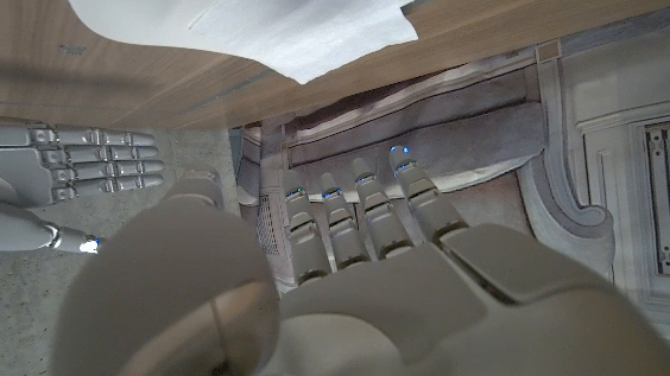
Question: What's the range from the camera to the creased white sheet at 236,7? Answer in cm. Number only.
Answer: 19.4

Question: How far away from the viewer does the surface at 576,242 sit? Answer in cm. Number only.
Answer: 42.2

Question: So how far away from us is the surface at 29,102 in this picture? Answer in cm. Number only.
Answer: 37.6

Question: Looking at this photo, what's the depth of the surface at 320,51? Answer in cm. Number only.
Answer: 28.6

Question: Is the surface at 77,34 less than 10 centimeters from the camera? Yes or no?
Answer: No.

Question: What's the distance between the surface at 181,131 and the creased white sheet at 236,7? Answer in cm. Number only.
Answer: 70.8

